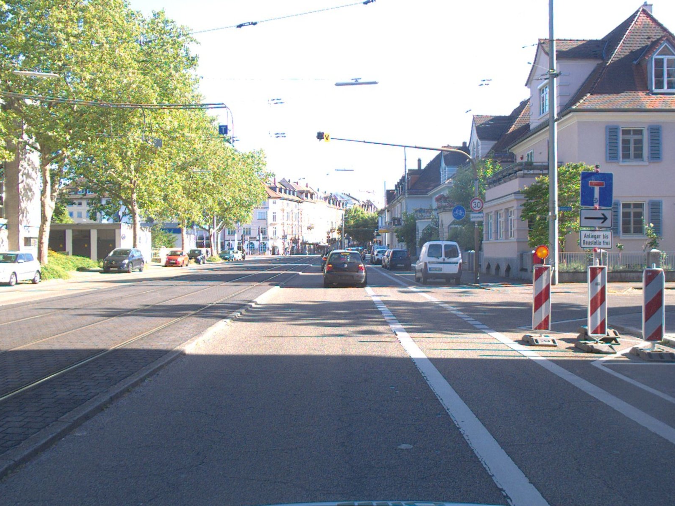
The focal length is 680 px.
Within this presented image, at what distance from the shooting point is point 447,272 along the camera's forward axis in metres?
28.6

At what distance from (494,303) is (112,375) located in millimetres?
12744

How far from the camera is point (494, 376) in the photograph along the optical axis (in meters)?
8.26

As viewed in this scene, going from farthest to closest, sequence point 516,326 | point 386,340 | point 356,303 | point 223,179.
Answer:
point 223,179 → point 356,303 → point 516,326 → point 386,340

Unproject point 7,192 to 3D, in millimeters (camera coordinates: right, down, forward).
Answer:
(-20421, -3602, 42751)

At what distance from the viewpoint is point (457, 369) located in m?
8.70

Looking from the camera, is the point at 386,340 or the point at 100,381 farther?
the point at 386,340

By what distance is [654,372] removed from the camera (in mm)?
8605

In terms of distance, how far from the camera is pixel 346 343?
10.9 m

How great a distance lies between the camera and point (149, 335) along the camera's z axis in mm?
11108

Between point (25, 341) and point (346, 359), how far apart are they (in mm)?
4999

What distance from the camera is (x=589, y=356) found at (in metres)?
9.84

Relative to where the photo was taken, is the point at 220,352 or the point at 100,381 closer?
the point at 100,381

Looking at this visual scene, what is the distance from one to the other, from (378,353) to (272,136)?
17956mm

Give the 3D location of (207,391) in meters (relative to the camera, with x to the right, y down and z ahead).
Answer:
(-1.38, 1.41, 7.29)

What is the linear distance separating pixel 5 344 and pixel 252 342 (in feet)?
12.0

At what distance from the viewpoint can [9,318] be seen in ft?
45.1

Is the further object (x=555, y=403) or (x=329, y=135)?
(x=329, y=135)

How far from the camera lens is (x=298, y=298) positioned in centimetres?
2056

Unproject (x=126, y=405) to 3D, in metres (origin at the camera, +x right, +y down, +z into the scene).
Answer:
(-2.03, 1.41, 6.63)

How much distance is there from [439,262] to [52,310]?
55.6 feet

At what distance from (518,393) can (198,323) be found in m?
7.36

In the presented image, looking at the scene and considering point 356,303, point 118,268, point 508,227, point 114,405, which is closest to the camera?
point 114,405
